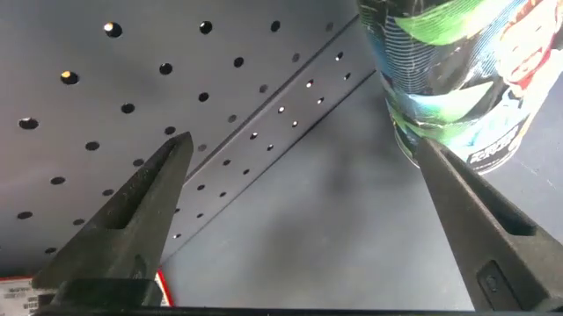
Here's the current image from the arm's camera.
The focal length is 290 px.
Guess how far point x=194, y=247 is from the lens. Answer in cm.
23.1 centimetres

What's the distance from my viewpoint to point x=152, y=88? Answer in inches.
5.1 inches

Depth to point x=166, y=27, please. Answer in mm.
114 millimetres

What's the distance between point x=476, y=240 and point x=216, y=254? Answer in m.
0.179 metres

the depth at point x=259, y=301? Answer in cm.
19.7 centimetres

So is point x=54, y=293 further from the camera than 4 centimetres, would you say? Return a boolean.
true

